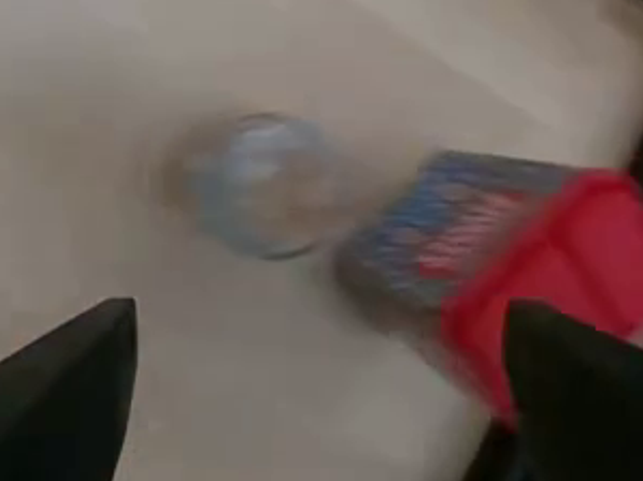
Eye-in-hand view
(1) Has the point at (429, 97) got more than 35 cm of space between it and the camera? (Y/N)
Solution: N.
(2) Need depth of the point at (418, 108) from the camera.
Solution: Approximately 25.3 cm.
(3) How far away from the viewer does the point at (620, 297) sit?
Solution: Approximately 19.9 cm.
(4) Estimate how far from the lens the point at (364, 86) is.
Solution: Approximately 24.4 cm.
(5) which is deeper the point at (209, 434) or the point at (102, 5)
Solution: The point at (209, 434).
